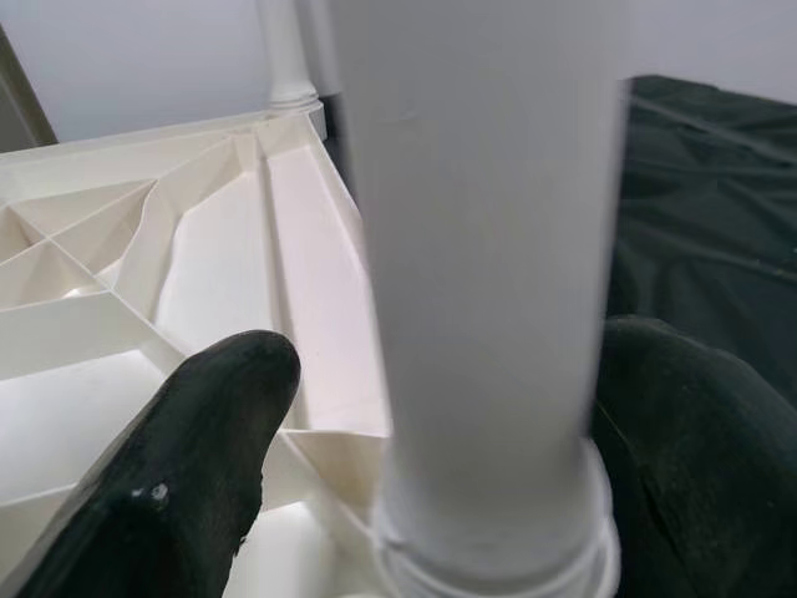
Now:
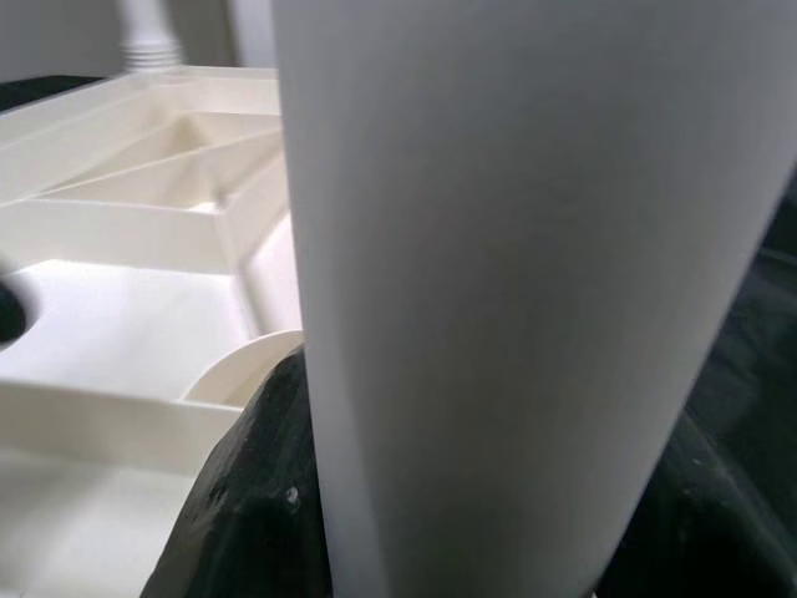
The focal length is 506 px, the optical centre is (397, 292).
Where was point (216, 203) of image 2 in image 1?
[87, 286]
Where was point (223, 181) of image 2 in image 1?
[86, 262]
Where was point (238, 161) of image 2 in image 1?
[93, 238]
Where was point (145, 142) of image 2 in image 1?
out of view
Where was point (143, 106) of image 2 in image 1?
out of view
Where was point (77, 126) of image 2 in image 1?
out of view
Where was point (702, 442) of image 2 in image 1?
on the gripper
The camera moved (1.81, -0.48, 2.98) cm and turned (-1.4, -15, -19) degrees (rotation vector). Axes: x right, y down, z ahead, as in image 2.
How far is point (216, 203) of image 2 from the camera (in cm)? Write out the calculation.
Same point in image 1: (87, 286)
Lens distortion: small
With the camera's turn undone = (87, 286) rotated by (1.4, 15, 19) degrees = (263, 205)
Parallax in x = 263 − 216 = 47 px
Pixels from centre = 263 − 397 = -134 px
Depth = (focal length × move right − pixels from centre × move ahead) / parallax = (506 × 1.81 − (-134) × 2.98) / 47 = (915.86 − (-399.32)) / 47 = 1315.18 / 47 = 28.0 cm
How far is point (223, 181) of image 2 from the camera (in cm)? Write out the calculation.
Same point in image 1: (86, 262)
Lens distortion: small
With the camera's turn undone = (86, 262) rotated by (1.4, 15, 19) degrees = (268, 185)
Parallax in x = 268 − 223 = 45 px
Pixels from centre = 268 − 397 = -129 px
Depth = (focal length × move right − pixels from centre × move ahead) / parallax = (506 × 1.81 − (-129) × 2.98) / 45 = (915.86 − (-384.42)) / 45 = 1300.28 / 45 = 28.9 cm
